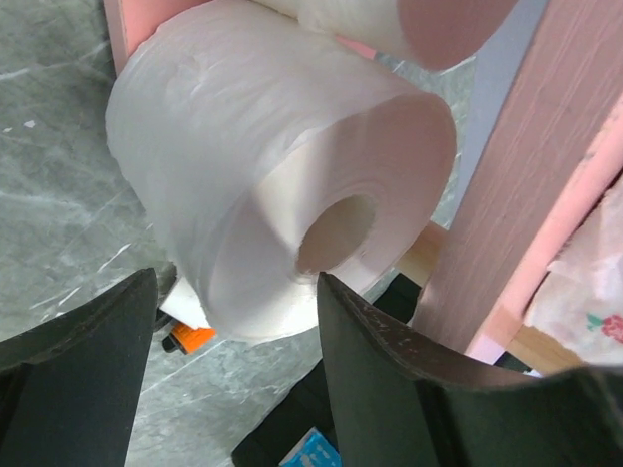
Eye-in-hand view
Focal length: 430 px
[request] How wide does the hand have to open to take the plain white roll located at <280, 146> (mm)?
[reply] roughly 93 millimeters
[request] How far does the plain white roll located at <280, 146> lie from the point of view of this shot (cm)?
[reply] roughly 12.3 centimeters
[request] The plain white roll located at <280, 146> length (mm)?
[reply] roughly 142 millimeters
